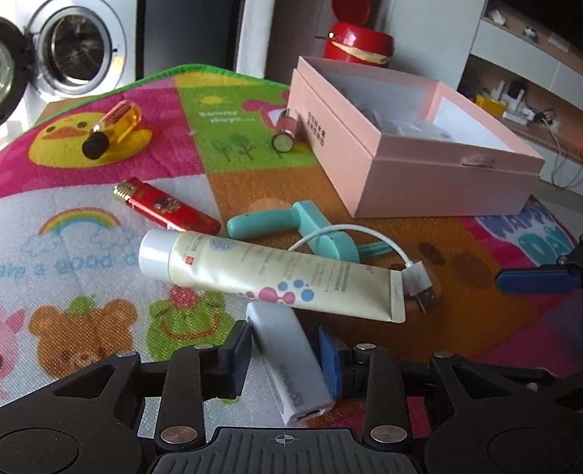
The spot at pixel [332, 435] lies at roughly 2.4 inches from the camera.
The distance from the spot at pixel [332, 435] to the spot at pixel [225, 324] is 4.7 inches.
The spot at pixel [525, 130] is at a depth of 67.8 inches.
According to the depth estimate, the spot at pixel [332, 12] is 47.9 inches from the camera.
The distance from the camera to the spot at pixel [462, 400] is 2.6 inches.
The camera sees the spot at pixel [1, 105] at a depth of 39.3 inches.
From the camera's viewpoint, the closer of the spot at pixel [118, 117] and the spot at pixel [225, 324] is the spot at pixel [225, 324].
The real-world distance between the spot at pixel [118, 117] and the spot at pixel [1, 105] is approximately 51.8 inches.
